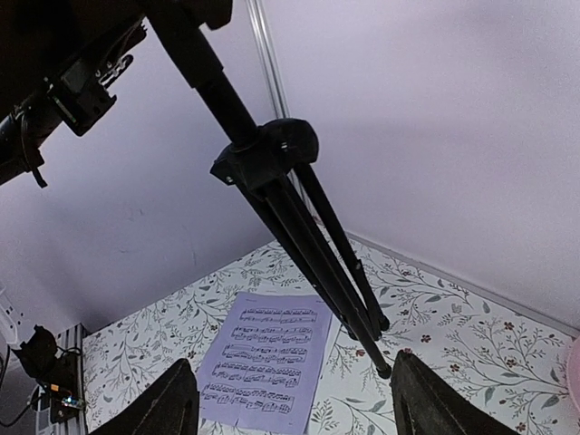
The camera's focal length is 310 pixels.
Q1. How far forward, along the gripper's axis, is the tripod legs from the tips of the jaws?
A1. 10.9 centimetres

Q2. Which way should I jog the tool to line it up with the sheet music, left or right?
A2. left

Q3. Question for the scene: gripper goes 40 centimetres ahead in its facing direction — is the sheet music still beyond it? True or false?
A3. false

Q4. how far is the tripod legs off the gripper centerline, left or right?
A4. right: 1.0 centimetres

